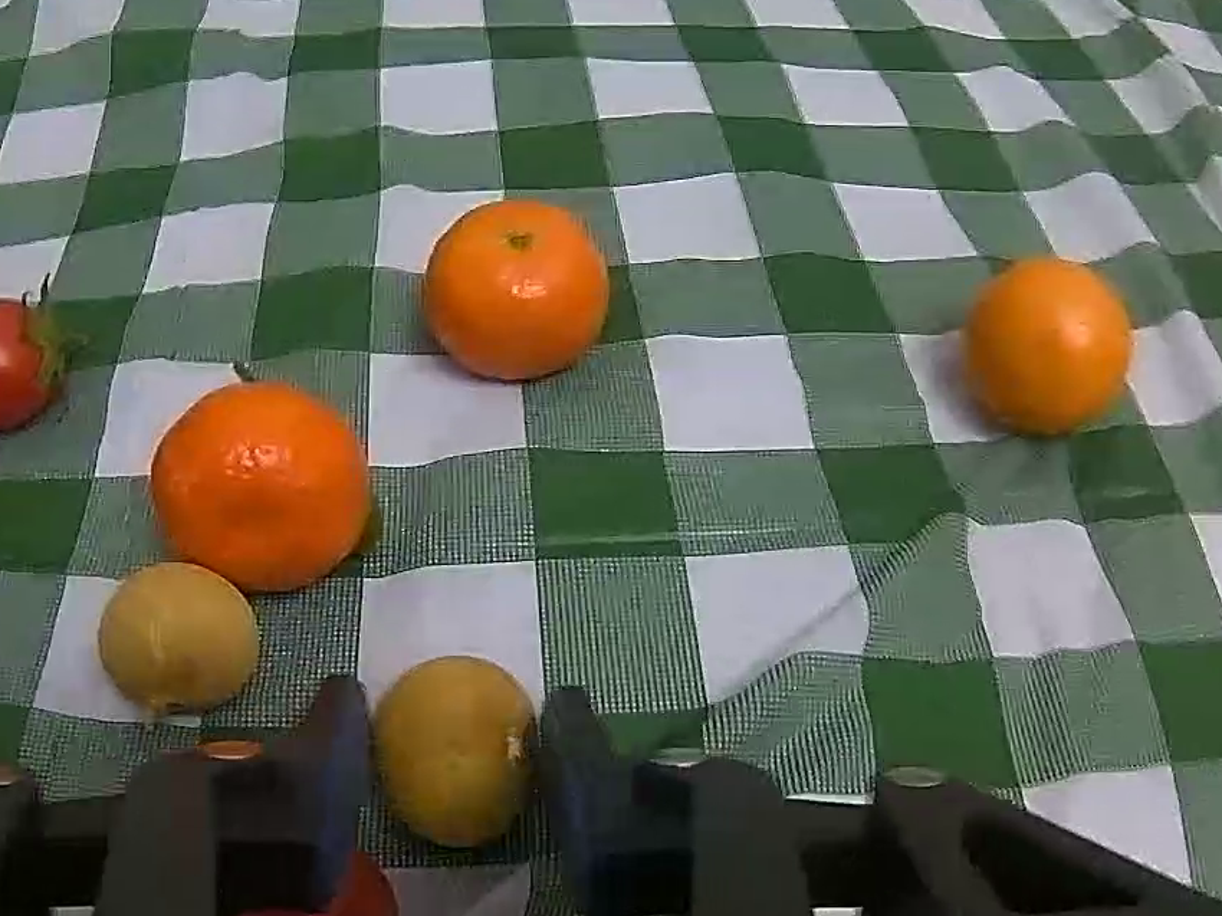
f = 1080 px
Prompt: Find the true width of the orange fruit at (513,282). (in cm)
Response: about 3.9 cm

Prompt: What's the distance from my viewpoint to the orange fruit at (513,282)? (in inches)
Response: about 8.6 in

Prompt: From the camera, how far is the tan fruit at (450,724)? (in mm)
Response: about 140 mm

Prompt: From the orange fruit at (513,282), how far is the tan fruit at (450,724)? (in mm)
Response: about 108 mm

